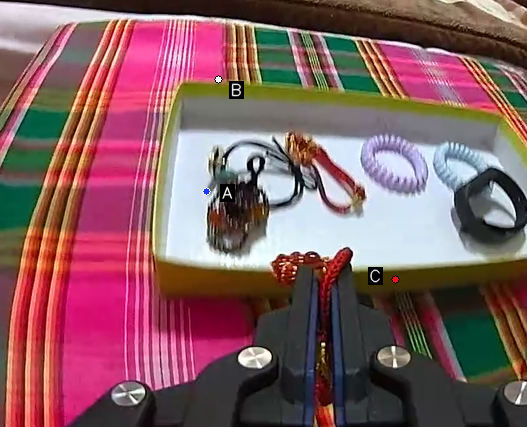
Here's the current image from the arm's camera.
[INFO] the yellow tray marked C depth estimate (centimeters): 20.6
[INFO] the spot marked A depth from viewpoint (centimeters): 25.3
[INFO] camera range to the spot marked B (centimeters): 33.5
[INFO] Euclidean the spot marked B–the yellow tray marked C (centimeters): 22.5
